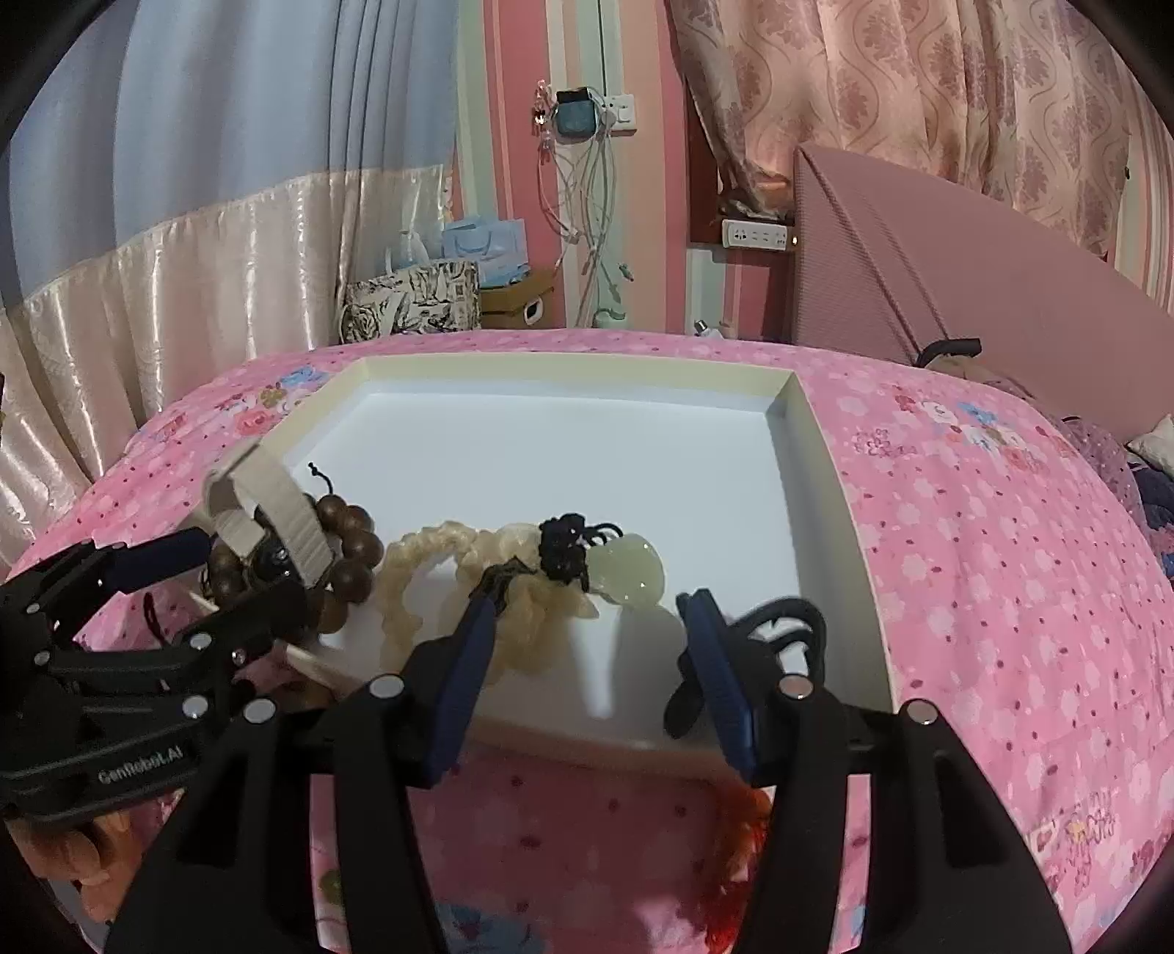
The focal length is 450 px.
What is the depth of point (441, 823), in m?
0.105
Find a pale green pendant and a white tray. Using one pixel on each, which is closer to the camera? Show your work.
Pale green pendant: at (625, 571), depth ≈ 17.2 cm
White tray: at (706, 459), depth ≈ 25.0 cm
Comparison: 17.2 < 25.0
Closer: pale green pendant
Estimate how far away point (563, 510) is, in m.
0.221
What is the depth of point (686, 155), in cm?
76.2
